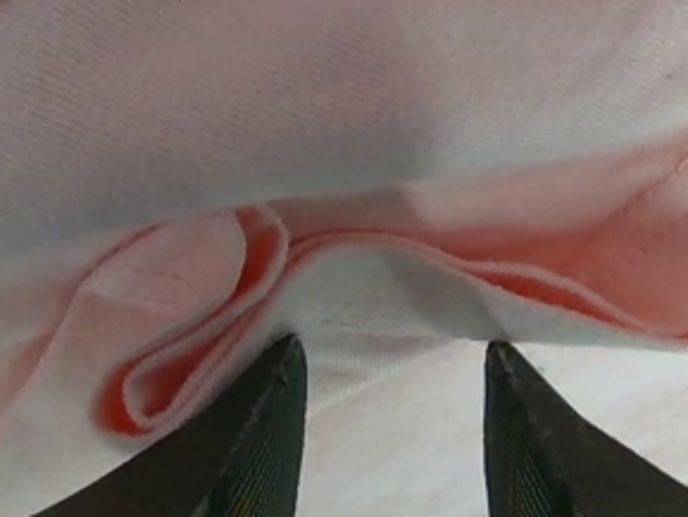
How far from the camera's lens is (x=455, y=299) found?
0.13 meters

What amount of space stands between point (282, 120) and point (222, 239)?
26 mm

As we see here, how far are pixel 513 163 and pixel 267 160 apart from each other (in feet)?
0.09

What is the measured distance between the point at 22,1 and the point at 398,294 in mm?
66

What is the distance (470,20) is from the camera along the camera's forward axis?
91mm

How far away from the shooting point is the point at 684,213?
0.12 meters

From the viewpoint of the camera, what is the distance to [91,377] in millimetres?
124

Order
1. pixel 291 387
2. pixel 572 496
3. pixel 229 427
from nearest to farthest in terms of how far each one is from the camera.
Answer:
pixel 572 496 → pixel 229 427 → pixel 291 387

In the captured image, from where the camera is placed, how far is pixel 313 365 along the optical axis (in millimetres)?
148

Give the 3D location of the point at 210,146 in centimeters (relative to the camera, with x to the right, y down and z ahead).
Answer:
(-1.3, -1.1, 9.2)

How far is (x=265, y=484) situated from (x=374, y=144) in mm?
40

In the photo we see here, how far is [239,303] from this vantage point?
0.12 meters

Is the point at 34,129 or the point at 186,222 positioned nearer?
the point at 34,129

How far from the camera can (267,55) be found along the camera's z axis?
0.09 metres

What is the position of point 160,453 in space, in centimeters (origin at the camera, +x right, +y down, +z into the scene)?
(-1.9, 2.0, 9.9)

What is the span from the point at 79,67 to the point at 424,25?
0.108ft

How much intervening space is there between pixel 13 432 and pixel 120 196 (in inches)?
2.17

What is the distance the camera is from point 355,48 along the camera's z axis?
9.0 cm

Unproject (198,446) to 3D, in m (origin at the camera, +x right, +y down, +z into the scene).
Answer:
(-0.015, 0.020, 0.100)

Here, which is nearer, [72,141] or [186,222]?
[72,141]

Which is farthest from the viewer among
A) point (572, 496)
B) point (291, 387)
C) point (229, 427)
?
point (291, 387)

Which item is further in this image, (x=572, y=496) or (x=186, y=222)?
(x=186, y=222)

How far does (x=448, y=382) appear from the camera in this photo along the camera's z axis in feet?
0.54
